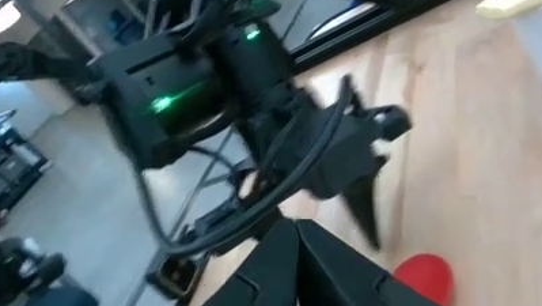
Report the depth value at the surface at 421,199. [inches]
about 15 inches
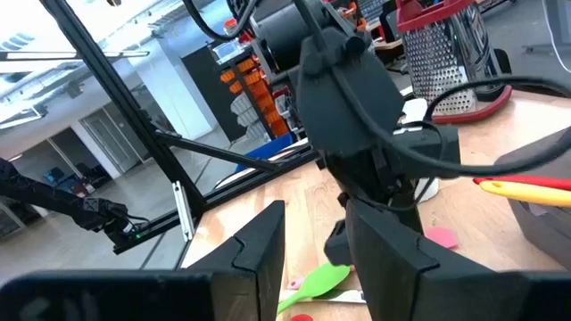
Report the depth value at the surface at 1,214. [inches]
about 177 inches
